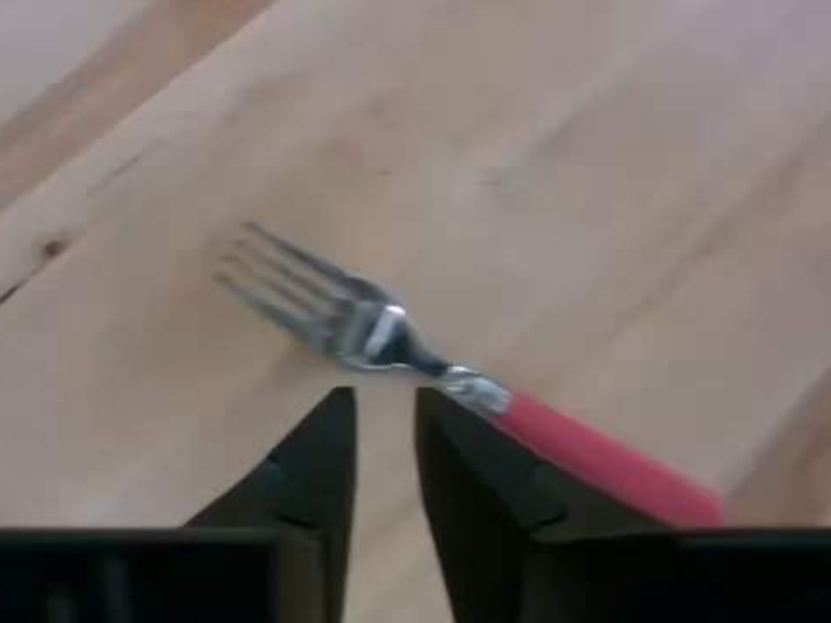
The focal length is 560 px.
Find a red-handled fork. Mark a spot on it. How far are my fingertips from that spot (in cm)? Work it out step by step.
Where the fingertips would meet: pixel (391, 414), depth ≈ 11.0 cm
Red-handled fork: pixel (322, 301), depth ≈ 17.7 cm
Ahead = object depth - fingertip depth = 17.7 - 11.0 = 6.7 cm
Right of the fingertips ≈ -1.5 cm
Down from the fingertips ≈ -2.3 cm
Straight-line distance = √(ahead² + right² + down²) = √(6.7² + (-1.5)² + (-2.3)²) = 7.2 cm
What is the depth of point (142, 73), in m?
0.168
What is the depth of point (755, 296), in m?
0.200
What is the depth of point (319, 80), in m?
0.176
